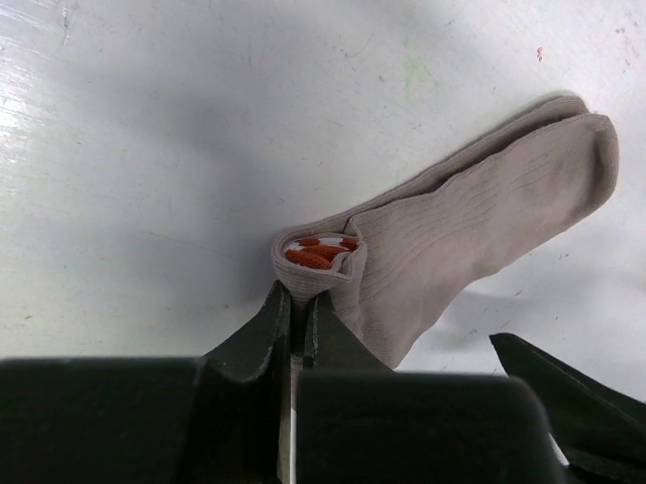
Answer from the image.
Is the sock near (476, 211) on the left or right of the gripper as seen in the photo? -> Right.
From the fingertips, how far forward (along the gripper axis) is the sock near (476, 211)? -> 0.053m.
